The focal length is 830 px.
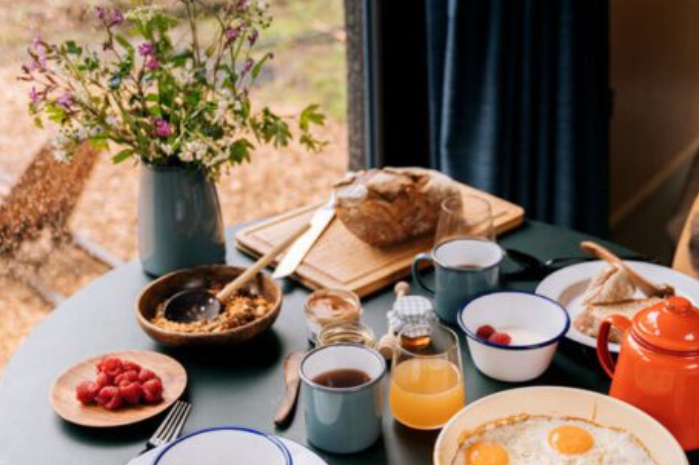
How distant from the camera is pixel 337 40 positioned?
2084 mm

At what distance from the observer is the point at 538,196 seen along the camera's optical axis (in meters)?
2.17

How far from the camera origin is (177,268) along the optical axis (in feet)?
4.24

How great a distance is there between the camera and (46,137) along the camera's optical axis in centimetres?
167

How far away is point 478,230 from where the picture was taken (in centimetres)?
135

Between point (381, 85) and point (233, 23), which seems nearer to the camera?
point (233, 23)

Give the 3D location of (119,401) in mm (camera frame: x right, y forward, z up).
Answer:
(-272, 1010, -200)

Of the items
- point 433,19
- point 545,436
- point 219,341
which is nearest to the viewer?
point 545,436

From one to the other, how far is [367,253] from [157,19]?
0.49 m

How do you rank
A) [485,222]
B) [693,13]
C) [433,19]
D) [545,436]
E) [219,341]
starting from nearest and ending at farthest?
[545,436] < [219,341] < [485,222] < [433,19] < [693,13]

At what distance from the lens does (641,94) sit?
114 inches

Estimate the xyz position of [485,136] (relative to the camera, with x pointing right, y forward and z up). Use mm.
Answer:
(332, 1990, 234)

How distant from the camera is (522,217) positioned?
57.9 inches

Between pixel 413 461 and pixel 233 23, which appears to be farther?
pixel 233 23

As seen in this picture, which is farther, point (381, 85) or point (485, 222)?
point (381, 85)

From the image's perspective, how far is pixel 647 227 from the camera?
3179 mm

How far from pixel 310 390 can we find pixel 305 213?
2.02 feet

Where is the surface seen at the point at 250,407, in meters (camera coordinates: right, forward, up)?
(-0.12, 1.03, -0.21)

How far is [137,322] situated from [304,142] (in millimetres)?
352

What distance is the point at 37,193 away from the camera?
1727mm

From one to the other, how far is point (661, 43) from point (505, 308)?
7.08ft

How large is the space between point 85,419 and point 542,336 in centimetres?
58

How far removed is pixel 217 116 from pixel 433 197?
1.31ft
